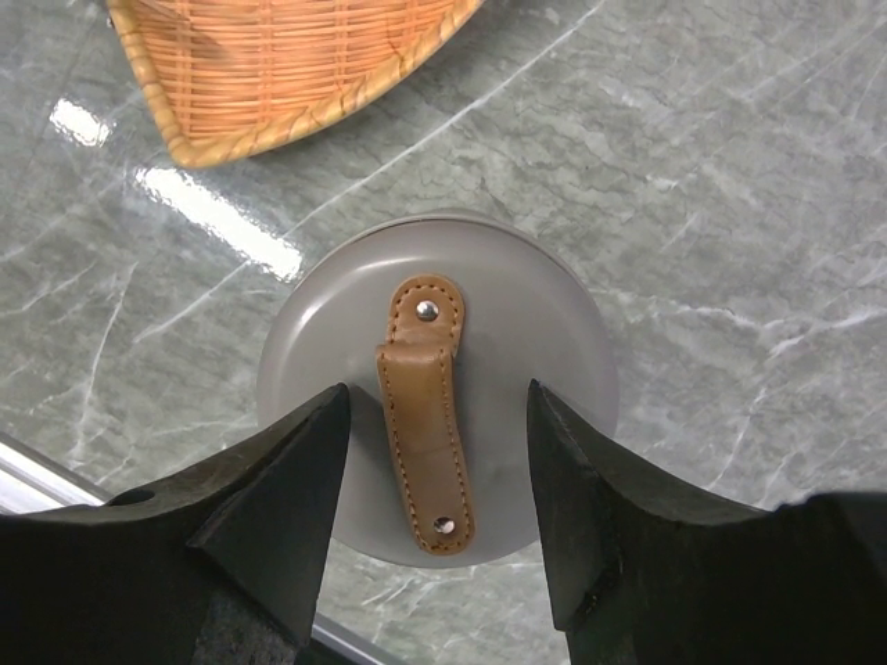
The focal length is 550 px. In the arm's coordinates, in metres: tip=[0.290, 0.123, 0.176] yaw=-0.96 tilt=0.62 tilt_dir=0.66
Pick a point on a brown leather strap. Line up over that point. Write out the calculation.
Brown leather strap: pixel (417, 353)
Spot straight below the gripper: (434, 396)
Error right in the image ≈ -0.003 m
Error up in the image ≈ 0.015 m
Image right, in the arm's axes = (cos(yaw), sin(yaw)) = (cos(-0.96), sin(-0.96)) = (0.574, -0.819)
Image up, in the arm's axes = (-sin(yaw), cos(yaw)) = (0.819, 0.574)
Move = error right × image right + error up × image up = -0.003 × (0.574, -0.819) + 0.015 × (0.819, 0.574) = (0.011, 0.011) m
Goal = tip + move = (0.290, 0.123) + (0.011, 0.011) = (0.301, 0.134) m
Length of the move = √(0.011² + 0.011²) = 0.016 m
Already lined up (within 0.02 m)? 0.016 < 0.02, so yes
